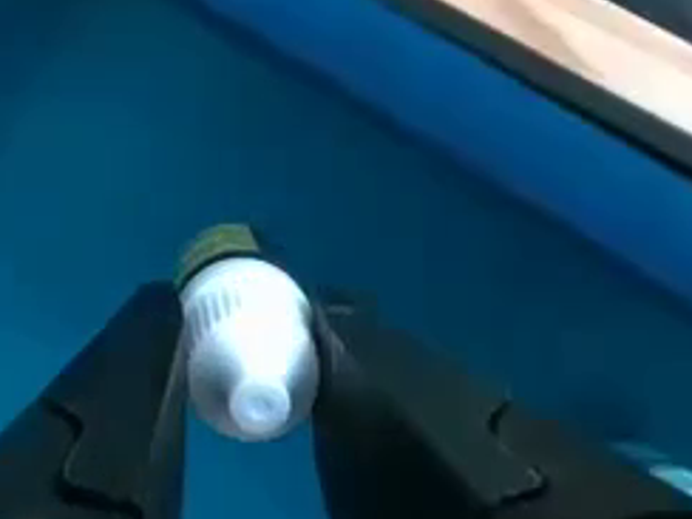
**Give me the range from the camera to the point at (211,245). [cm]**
12.1 cm

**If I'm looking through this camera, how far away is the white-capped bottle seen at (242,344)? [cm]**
9.7 cm

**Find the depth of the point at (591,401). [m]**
0.219 m

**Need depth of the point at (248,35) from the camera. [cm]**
21.4 cm

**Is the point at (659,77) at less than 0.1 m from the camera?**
nope

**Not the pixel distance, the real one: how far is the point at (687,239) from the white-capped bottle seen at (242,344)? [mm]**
112 mm

